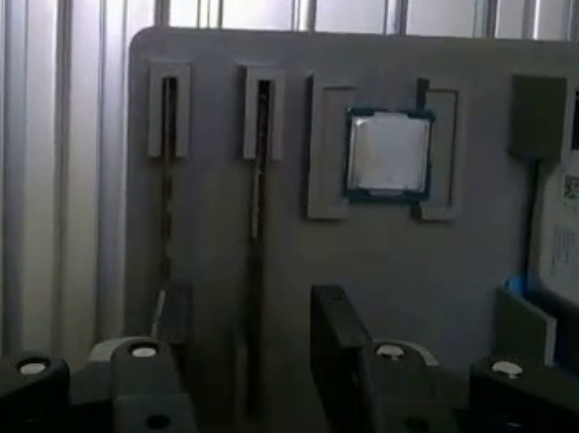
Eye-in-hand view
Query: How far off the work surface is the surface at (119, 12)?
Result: 0 millimetres
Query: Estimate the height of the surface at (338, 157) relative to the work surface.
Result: 16 millimetres
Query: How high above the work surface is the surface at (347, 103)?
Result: 16 millimetres
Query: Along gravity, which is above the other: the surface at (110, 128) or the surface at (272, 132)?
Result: the surface at (272, 132)
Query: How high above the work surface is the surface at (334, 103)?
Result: 15 millimetres
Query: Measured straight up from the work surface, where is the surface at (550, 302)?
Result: 29 millimetres
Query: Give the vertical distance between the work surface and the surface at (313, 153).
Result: 16 millimetres
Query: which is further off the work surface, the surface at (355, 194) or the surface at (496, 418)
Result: the surface at (496, 418)
